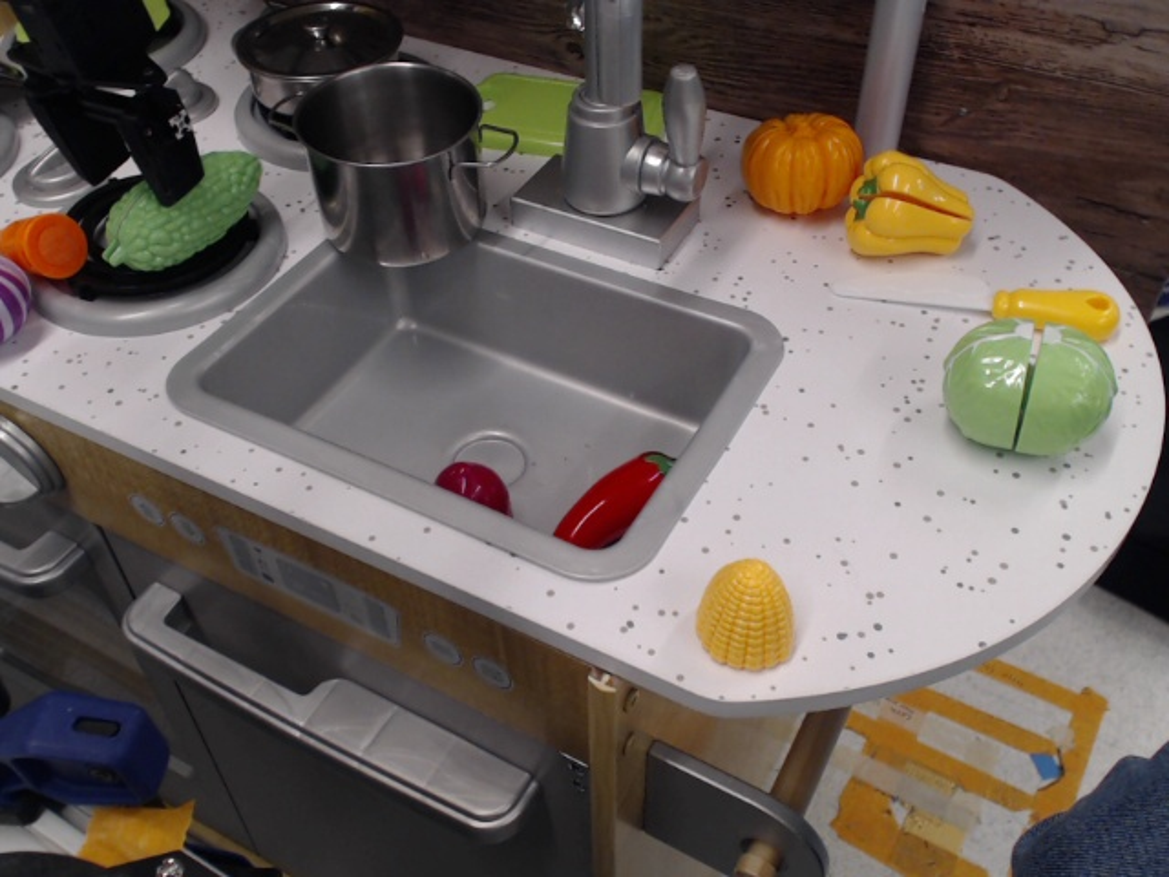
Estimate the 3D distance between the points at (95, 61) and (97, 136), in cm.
6.6
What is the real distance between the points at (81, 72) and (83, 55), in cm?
0.7
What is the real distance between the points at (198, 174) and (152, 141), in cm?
3.9
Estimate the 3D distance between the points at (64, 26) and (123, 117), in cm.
4.6
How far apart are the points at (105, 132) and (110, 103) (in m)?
0.05
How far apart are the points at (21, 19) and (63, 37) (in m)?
0.02
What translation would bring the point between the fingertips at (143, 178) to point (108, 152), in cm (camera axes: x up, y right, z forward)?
1.5, -2.1, 1.0
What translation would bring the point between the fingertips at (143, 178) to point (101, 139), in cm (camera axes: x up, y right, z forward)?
2.0, -2.3, 0.4
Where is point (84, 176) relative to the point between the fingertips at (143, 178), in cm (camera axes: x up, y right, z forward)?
0.2, -3.1, 0.3
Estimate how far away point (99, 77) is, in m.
0.49
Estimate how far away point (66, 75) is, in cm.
49.9
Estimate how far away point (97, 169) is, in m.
0.56
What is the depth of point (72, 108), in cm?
53.0
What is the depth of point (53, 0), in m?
0.47
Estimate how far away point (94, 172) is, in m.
0.56
